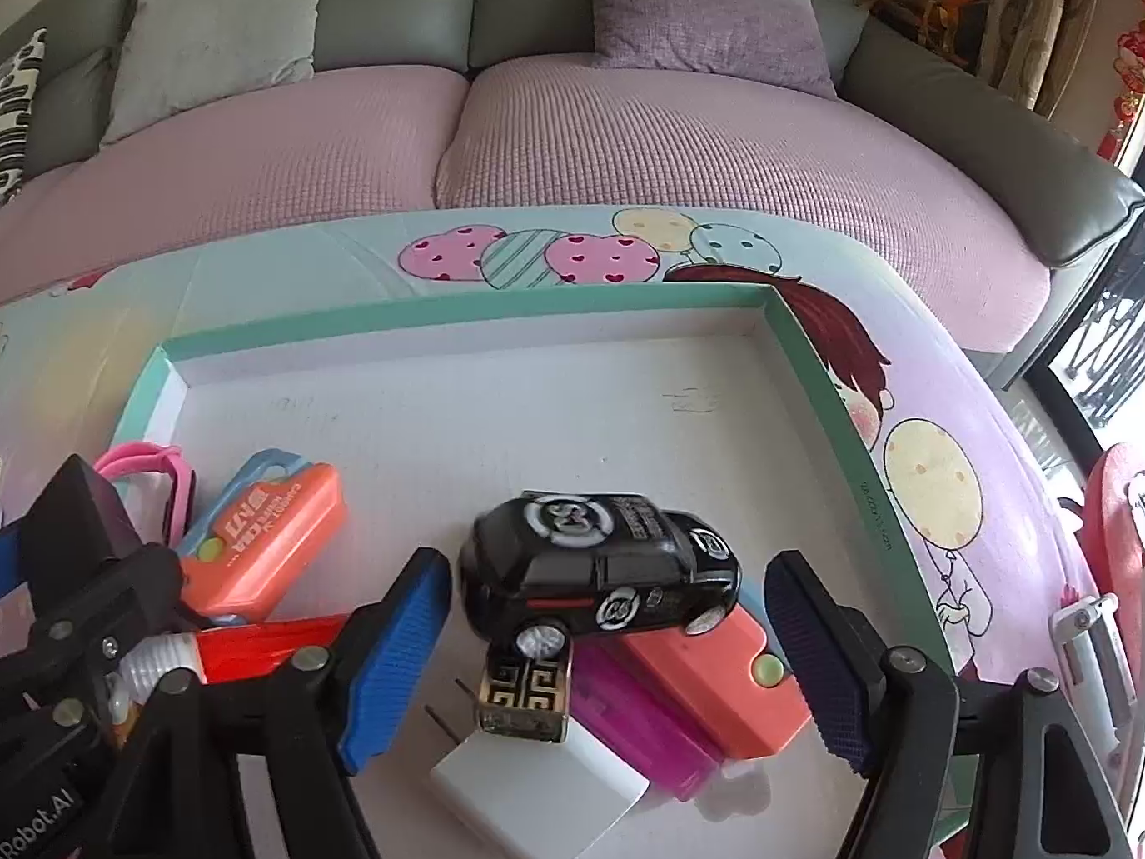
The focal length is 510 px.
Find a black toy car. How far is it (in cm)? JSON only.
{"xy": [554, 568], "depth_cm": 10.4}
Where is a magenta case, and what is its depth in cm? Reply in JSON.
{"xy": [642, 726], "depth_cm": 12.6}
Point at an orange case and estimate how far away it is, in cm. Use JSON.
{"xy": [749, 719], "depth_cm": 11.9}
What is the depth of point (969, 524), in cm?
18.1
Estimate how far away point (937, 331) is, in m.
0.28
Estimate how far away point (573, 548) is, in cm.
10.7
